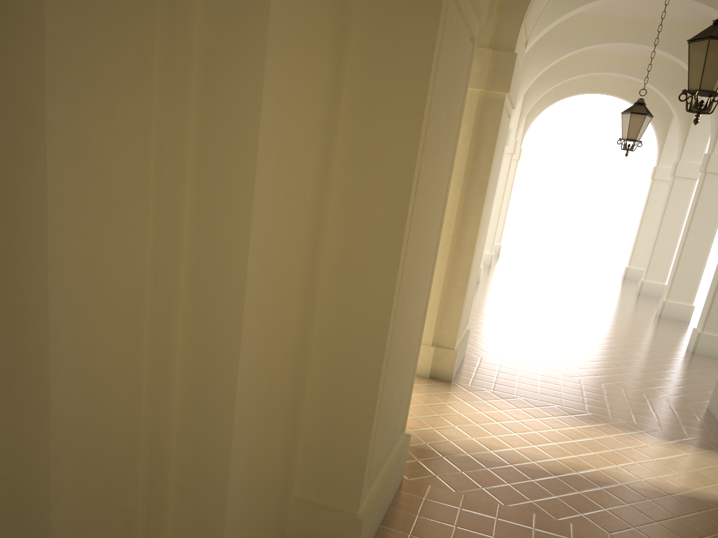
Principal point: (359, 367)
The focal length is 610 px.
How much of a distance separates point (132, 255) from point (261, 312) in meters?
0.67

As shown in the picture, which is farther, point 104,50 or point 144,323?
point 144,323

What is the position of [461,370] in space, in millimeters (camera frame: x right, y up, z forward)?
(1458, -58, 8715)

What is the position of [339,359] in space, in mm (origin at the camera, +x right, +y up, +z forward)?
(-121, 43, 3713)

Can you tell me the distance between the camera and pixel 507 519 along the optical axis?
197 inches

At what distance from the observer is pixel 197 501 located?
120 inches

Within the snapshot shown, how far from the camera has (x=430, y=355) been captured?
8.09m

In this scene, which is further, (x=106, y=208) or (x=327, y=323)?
(x=327, y=323)

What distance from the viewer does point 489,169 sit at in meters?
7.41

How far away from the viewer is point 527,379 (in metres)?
8.79

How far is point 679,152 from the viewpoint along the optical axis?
1796 cm

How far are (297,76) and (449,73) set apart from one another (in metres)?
1.31

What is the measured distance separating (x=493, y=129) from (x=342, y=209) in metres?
4.59

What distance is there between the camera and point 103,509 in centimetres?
260

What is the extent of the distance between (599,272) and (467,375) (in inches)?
670

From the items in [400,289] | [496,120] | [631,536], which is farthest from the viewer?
[496,120]

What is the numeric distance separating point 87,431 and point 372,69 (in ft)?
7.53

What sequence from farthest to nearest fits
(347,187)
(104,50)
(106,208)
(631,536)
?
(631,536) → (347,187) → (106,208) → (104,50)

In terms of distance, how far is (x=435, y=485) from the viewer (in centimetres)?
536

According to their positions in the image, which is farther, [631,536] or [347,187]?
[631,536]

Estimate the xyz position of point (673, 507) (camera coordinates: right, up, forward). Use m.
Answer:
(2.88, -1.29, 5.63)

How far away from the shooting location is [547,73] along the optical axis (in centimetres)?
1834

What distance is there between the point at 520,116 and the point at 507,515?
663 inches
